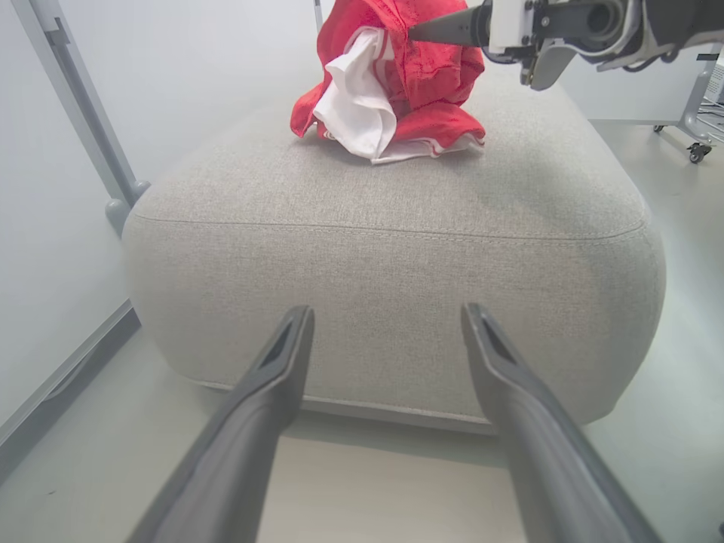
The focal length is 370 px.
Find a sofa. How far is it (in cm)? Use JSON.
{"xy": [394, 286], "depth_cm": 32.0}
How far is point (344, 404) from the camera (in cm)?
43.2
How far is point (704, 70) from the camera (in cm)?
117.4
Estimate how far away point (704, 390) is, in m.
0.551
